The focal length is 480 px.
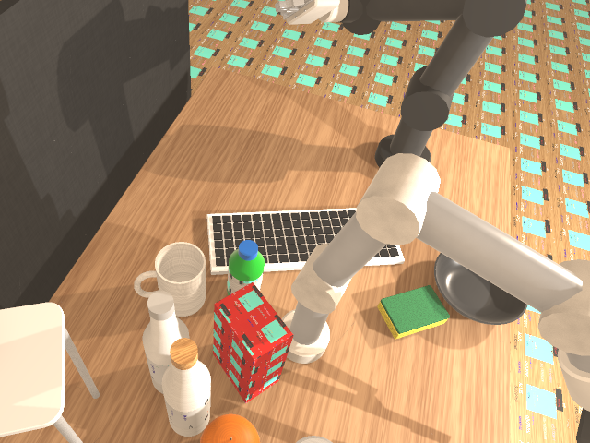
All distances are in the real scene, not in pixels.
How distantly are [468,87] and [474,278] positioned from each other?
2.08m

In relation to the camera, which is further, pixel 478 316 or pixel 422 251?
pixel 422 251

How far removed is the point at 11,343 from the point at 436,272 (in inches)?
26.82

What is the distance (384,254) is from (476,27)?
15.97 inches

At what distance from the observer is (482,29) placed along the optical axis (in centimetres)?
78.9

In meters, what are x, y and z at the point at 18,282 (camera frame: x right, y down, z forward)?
(-0.464, 0.103, 0.783)

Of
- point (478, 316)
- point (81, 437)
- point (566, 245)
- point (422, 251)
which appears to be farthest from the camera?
point (566, 245)

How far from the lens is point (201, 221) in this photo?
916 mm

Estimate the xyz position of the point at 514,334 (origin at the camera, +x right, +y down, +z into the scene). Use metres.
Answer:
(0.783, 0.404, 1.791)

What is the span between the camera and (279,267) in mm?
862

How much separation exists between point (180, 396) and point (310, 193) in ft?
1.76

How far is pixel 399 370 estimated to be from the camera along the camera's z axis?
0.79 meters

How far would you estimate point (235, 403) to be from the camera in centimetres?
71.7

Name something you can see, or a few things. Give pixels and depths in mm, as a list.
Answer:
- box [250,341]: 604 mm
- bottle [245,267]: 744 mm

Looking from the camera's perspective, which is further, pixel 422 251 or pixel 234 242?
pixel 422 251

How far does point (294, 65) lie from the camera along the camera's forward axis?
8.658 feet

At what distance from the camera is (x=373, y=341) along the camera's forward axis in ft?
2.67

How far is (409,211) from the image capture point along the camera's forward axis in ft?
1.47
